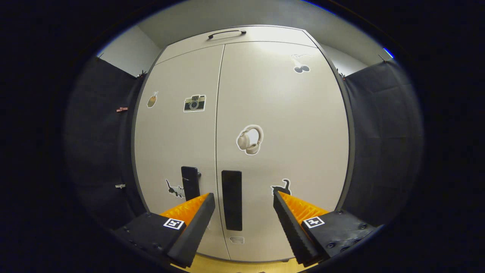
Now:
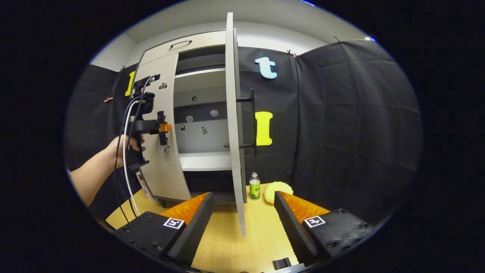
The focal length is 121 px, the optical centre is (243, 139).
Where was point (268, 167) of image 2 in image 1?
hidden
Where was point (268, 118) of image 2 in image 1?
hidden
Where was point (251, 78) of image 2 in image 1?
hidden
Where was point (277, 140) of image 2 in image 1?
hidden
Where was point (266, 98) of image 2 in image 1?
hidden
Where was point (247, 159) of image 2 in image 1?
hidden
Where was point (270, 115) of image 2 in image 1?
hidden
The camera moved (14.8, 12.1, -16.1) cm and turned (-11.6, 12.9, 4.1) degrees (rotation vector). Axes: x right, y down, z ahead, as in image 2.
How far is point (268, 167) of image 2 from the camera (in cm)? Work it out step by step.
Match in image 1: hidden, so can't triangulate
Depth by eye: about 91.3 cm
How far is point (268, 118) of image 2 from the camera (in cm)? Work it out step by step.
Match in image 1: hidden, so can't triangulate
Depth by eye: about 82.7 cm
